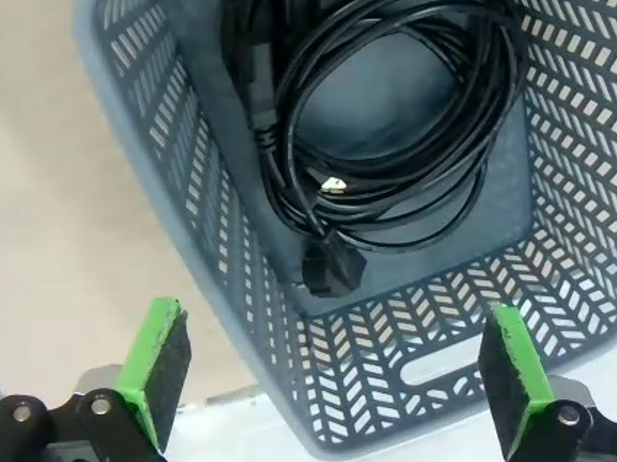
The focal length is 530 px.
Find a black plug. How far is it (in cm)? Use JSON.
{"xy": [333, 266], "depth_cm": 33.1}
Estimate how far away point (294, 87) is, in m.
0.28
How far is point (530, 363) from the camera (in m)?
0.10
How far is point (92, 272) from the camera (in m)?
0.33
